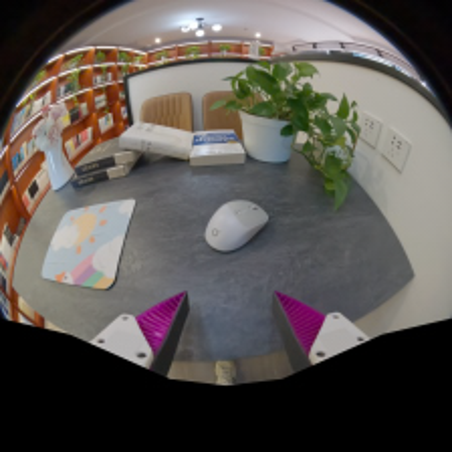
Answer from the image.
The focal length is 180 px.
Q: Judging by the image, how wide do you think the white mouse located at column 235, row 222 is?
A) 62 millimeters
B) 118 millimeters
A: A) 62 millimeters
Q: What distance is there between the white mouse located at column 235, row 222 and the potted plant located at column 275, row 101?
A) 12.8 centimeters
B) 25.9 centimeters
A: B) 25.9 centimeters
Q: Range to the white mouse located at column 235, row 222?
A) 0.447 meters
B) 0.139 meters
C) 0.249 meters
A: C) 0.249 meters
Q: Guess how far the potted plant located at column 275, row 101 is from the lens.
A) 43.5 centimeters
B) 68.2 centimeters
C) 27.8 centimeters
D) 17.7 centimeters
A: C) 27.8 centimeters
